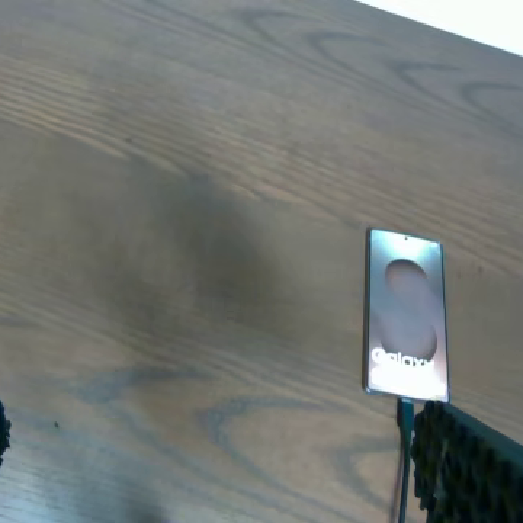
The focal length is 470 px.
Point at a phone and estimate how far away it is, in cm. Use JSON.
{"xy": [406, 365], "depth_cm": 41.8}
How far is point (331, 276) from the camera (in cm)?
44.6
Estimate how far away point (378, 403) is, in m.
0.403
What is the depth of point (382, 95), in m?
0.557
